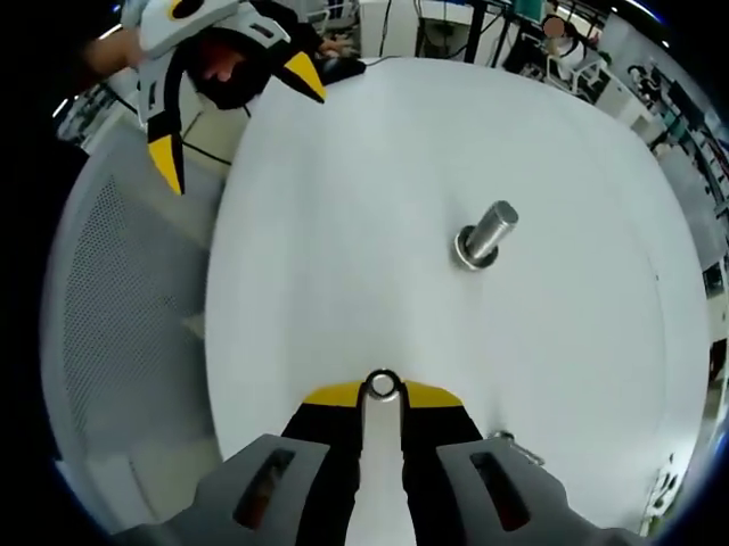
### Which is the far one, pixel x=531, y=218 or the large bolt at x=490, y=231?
Pixel x=531, y=218

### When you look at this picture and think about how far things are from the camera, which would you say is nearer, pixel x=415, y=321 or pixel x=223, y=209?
Pixel x=415, y=321

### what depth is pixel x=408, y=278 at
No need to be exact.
18 centimetres

